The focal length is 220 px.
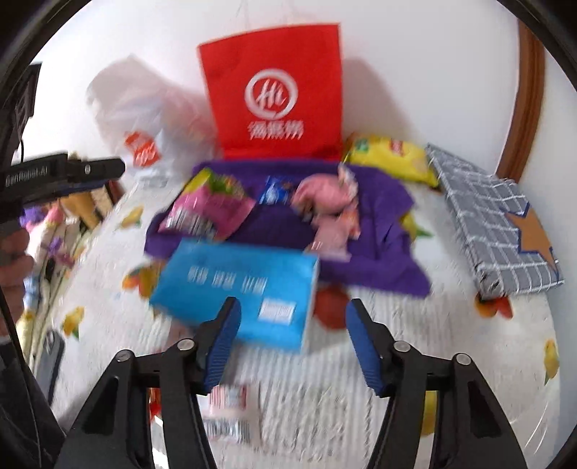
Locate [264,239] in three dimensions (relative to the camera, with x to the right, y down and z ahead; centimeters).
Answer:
(-3.8, -0.8, 29.1)

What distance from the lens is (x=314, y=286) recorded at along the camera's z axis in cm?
19.0

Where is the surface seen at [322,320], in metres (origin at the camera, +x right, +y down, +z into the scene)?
(0.031, 0.077, 0.218)

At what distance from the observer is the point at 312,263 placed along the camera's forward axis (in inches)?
7.73

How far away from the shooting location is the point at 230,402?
0.490 ft

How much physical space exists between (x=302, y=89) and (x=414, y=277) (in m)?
0.30

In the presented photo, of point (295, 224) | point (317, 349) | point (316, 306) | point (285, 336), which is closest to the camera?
point (285, 336)

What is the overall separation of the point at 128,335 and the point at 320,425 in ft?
0.80

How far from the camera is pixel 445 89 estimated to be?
297 millimetres

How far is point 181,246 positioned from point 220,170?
22.4 cm

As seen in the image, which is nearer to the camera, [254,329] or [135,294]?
[254,329]

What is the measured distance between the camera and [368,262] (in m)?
0.22

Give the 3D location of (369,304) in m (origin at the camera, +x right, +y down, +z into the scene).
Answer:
(0.082, 0.064, 0.224)

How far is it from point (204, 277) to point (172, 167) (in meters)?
0.32

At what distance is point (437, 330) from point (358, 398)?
113 millimetres

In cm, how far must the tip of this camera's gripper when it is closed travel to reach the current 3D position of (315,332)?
9.8

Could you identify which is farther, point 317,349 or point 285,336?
point 317,349

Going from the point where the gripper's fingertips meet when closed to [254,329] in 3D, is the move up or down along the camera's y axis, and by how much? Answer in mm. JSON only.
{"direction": "down", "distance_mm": 28}

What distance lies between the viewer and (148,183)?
1.395ft

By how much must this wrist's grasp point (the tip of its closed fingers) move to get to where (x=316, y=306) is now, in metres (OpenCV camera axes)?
(0.024, 0.028, 0.099)

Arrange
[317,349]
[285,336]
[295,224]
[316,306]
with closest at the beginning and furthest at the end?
[285,336]
[317,349]
[316,306]
[295,224]

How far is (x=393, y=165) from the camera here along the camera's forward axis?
13.79 inches

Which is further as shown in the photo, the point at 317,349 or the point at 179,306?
the point at 317,349

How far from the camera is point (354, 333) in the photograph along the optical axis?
0.318ft

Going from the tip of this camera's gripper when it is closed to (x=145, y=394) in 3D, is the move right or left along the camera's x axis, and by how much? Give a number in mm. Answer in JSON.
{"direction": "left", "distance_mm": 57}

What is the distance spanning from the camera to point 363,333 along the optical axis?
0.09m

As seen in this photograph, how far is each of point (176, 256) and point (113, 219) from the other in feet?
1.07
